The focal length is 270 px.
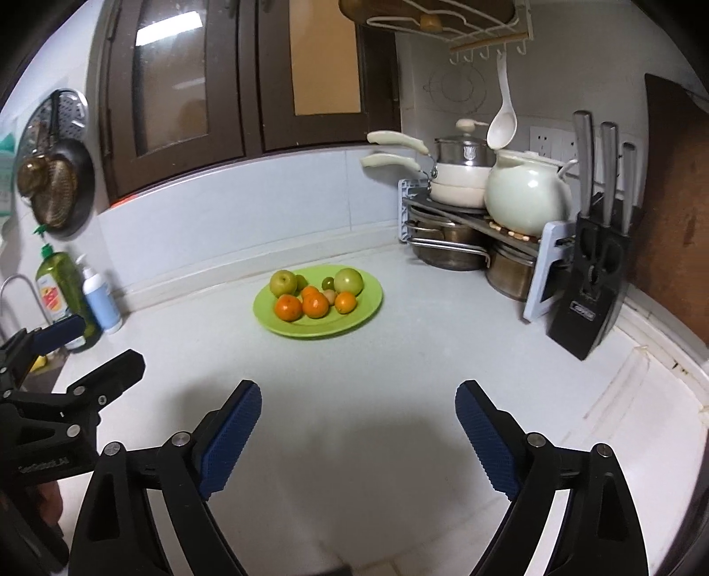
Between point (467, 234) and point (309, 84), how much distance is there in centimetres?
51.6

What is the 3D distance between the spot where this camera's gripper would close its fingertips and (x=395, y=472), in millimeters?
158

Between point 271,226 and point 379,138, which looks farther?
point 271,226

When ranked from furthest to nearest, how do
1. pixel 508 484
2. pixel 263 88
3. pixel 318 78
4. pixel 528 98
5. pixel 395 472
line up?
pixel 318 78, pixel 263 88, pixel 528 98, pixel 395 472, pixel 508 484

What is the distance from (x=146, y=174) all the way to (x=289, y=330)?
520 mm

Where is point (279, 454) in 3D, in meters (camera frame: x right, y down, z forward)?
(-0.081, 0.154, 0.241)

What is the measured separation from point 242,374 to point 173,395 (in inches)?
4.40

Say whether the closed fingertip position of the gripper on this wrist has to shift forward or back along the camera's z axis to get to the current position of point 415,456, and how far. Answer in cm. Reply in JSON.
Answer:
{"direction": "forward", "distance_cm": 10.5}

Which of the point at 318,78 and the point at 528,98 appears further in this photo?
the point at 318,78

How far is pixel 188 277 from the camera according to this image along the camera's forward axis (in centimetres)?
52.9

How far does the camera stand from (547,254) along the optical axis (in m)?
0.309

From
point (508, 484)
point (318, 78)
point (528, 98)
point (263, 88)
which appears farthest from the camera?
point (318, 78)

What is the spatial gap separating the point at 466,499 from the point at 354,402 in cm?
16.5

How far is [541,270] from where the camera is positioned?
0.323 metres

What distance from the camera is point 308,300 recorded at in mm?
420

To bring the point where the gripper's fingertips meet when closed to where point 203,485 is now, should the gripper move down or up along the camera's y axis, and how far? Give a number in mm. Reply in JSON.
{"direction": "down", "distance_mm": 16}

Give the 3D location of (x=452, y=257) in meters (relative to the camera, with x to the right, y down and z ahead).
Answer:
(0.196, -0.097, 0.539)

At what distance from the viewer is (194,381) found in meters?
0.325

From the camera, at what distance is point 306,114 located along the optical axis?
0.525 meters

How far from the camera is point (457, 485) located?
0.200m

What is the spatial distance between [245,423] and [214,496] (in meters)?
0.201

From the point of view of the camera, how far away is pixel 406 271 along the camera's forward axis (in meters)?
0.566

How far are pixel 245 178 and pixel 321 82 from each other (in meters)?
0.315

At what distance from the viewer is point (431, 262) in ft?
1.891

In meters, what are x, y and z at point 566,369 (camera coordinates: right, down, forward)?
(0.296, 0.094, 0.298)

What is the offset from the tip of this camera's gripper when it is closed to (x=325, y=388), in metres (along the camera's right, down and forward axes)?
(-0.041, 0.066, 0.188)

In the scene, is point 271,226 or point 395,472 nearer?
point 395,472
